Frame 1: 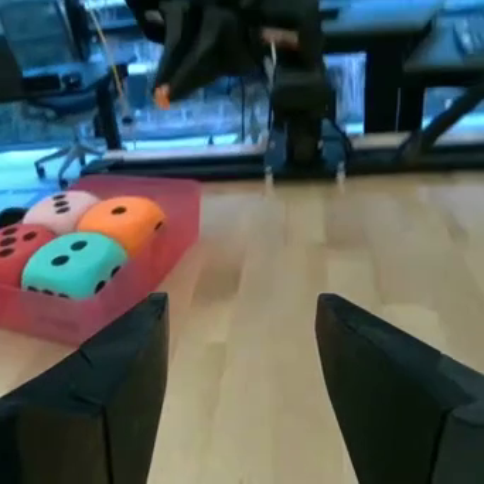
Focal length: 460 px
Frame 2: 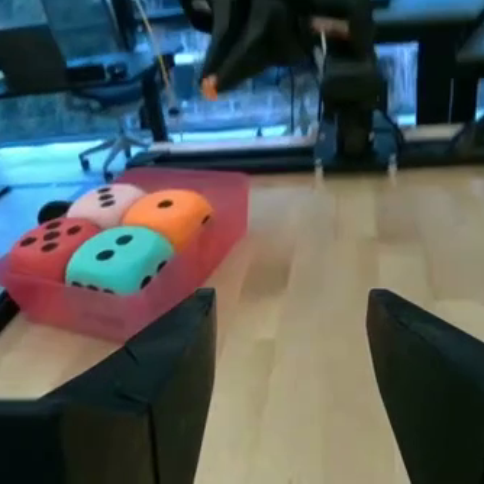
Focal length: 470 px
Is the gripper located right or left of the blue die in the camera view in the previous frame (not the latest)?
Right
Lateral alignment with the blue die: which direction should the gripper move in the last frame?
Left
